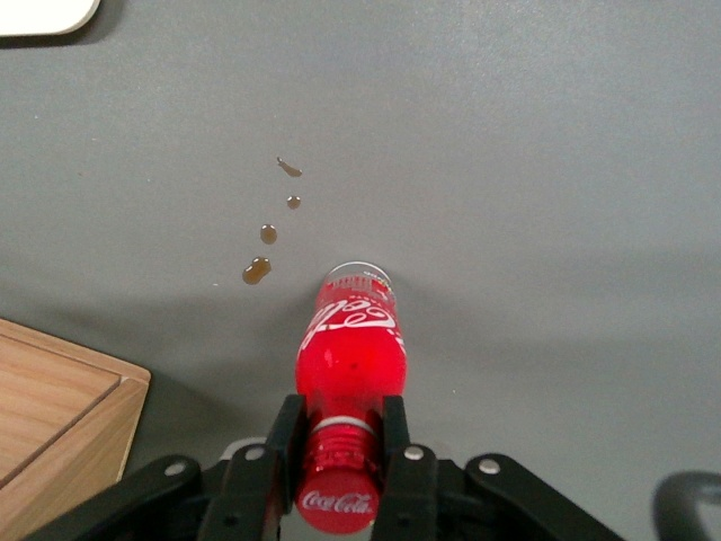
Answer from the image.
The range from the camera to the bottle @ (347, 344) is 0.18m.
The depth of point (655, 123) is 0.28m.
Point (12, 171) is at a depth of 0.28m.
